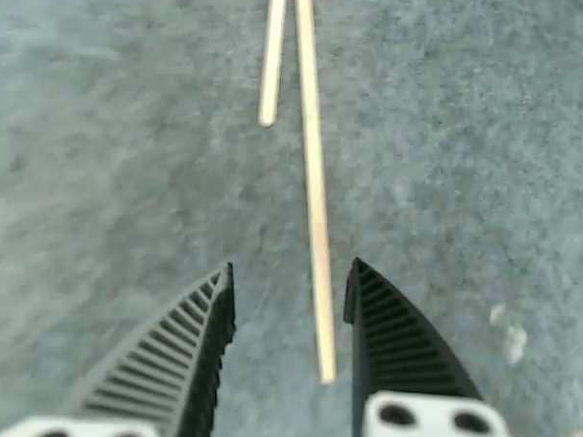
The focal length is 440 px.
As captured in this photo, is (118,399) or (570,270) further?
(570,270)

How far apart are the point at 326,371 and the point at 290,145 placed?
0.301 feet

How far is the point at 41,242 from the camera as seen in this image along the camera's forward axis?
0.523ft

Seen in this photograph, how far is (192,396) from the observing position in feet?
0.284

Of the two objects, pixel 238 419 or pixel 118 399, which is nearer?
pixel 118 399

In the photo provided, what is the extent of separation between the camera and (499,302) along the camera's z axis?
0.622 ft

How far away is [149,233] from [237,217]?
0.112ft

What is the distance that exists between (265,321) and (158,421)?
9.1 cm

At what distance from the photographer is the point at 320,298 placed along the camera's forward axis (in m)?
0.174

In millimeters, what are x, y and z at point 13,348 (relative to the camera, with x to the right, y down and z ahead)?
(-98, 46, 152)

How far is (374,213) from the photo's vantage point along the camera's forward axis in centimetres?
18.8

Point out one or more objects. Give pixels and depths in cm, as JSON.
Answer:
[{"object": "longer chopstick", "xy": [313, 185], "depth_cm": 17.8}]

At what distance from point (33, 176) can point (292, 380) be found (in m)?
0.124

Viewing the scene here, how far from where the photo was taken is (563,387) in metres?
0.186

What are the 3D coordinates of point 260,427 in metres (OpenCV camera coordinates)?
(-0.011, 0.076, 0.159)

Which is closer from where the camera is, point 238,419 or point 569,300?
point 238,419

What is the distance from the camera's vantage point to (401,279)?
0.184 metres

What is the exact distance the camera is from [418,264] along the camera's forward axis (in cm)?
18.7
